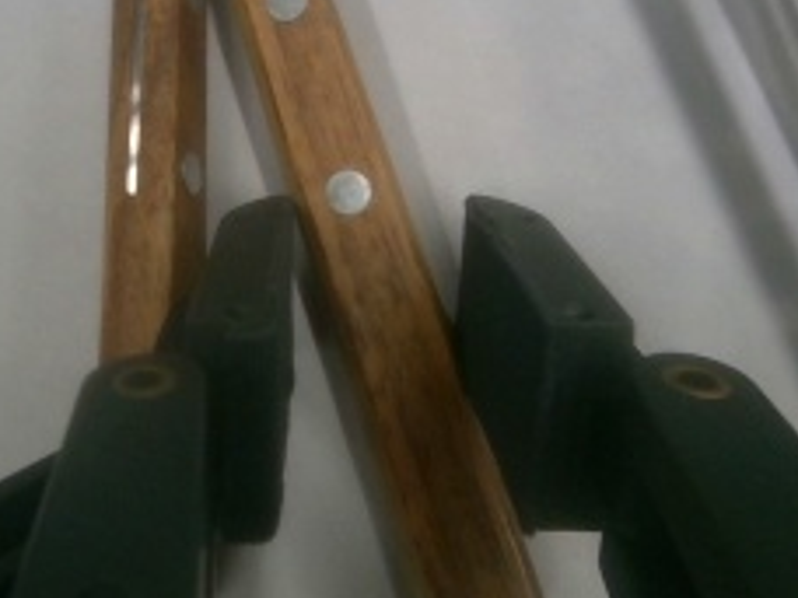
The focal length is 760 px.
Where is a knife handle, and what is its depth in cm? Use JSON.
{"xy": [463, 568], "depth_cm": 8.3}
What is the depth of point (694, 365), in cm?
6.6
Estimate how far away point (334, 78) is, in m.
0.103
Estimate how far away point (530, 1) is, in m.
0.118
